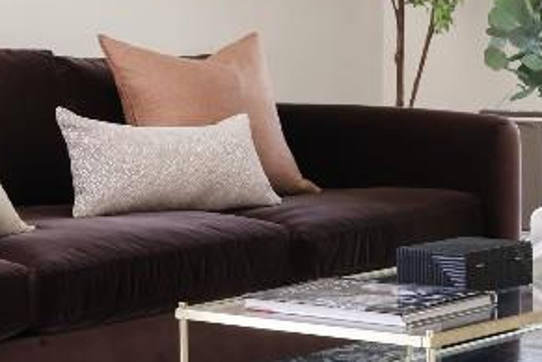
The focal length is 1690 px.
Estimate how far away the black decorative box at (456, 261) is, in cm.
273.6
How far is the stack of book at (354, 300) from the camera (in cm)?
259.8
